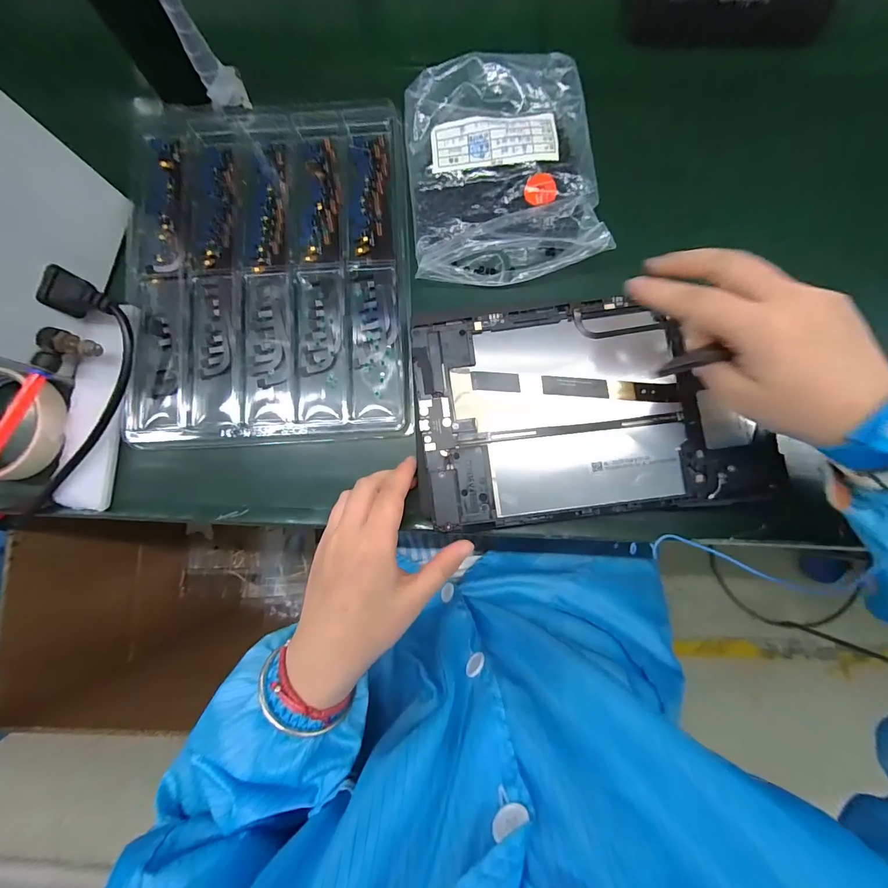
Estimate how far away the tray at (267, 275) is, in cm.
30.5
